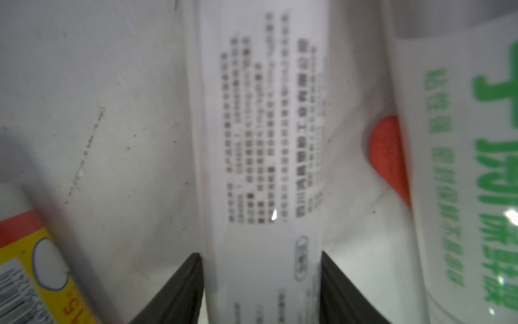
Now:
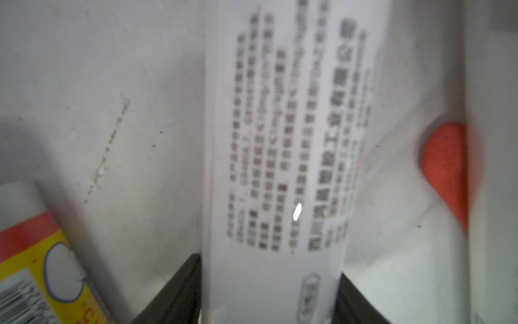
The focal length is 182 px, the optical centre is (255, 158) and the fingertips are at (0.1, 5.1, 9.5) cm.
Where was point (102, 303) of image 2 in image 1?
[85, 296]
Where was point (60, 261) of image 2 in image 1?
[46, 254]
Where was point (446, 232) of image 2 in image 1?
[398, 215]
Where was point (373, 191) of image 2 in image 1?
[329, 181]
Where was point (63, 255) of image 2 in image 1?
[49, 249]
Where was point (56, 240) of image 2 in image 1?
[42, 236]
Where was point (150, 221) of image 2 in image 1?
[127, 218]
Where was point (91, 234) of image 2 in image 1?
[73, 233]
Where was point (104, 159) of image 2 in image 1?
[83, 162]
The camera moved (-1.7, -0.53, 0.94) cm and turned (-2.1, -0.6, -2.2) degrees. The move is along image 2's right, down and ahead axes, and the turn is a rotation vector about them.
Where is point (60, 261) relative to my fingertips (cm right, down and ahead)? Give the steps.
Match in image 1: (46, 254)
Lens distortion: small
Without the rotation = (46, 254) rotated by (2.1, 0.6, 2.2) degrees = (51, 237)
Shift in y = 237 - 261 = -24 px
Pixels from centre = 237 - 158 = 79 px
Depth = (focal length * move down - pixels from centre * move ahead) / shift = (182 * (-0.53) - 79 * 0.94) / (-24) = (-96.46 - 74.26) / (-24) = -170.72 / (-24) = 7.1 cm
Right of the camera: about -7.7 cm
Down from the camera: about 3.8 cm
From the fingertips = (right, down, depth) - fingertips = (-7.7, 3.8, 7.1) - (0.1, 5.1, 9.5) = (-7.8, -1.3, -2.4) cm
Would closing now pinch that exact spot? no
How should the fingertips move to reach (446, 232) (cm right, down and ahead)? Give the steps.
Match in image 1: (398, 215)
Lens distortion: small
Without the rotation = (398, 215) rotated by (2.1, 0.6, 2.2) degrees = (397, 214)
Shift in x = 397 - 446 = -49 px
Pixels from centre = 397 - 255 = 142 px
Depth = (focal length * move right - pixels from centre * move ahead) / shift = (182 * (-1.7) - 142 * 0.94) / (-49) = (-309.4 - 133.48) / (-49) = -442.88 / (-49) = 9.0 cm
Right of the camera: about 9.5 cm
Down from the camera: about 3.4 cm
From the fingertips = (right, down, depth) - fingertips = (9.5, 3.4, 9.0) - (0.1, 5.1, 9.5) = (9.4, -1.7, -0.5) cm
Would closing now pinch that exact spot? no
